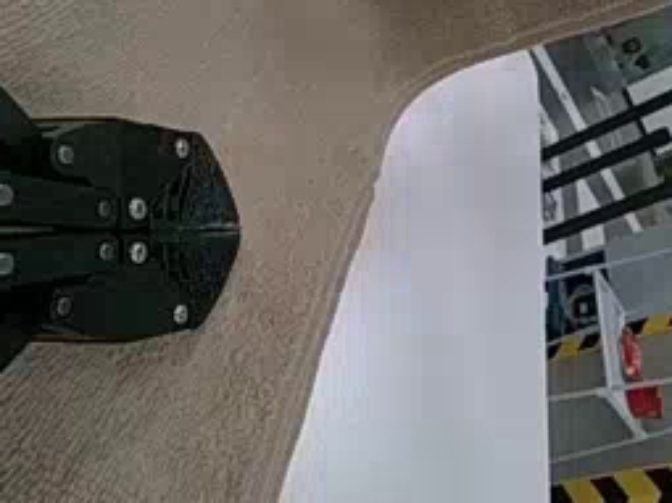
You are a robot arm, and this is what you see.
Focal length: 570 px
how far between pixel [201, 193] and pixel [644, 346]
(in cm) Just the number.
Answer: 232
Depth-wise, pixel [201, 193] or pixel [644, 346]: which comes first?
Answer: pixel [201, 193]
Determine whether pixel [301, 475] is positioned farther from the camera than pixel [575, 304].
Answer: No.
